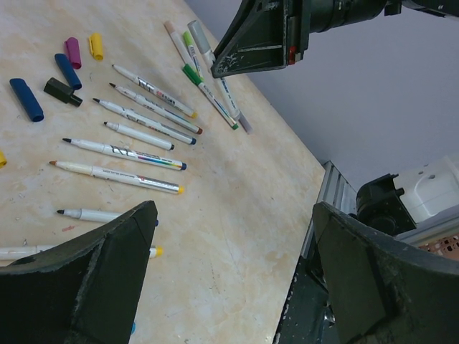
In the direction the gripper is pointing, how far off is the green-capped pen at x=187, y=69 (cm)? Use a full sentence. To be level with the green-capped pen at x=187, y=69, the gripper must still advance 36.2 cm.
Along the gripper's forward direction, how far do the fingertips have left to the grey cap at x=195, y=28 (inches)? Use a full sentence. Looking down the gripper's axis, the fingertips are behind the grey cap at x=195, y=28 by 8.0 in.
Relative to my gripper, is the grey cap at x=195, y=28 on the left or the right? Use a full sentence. Measured against the claw, the grey cap at x=195, y=28 lies left.
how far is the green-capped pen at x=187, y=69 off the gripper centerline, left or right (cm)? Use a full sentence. To line the gripper up with the green-capped pen at x=187, y=69, it needs to move 8.3 cm to the left.
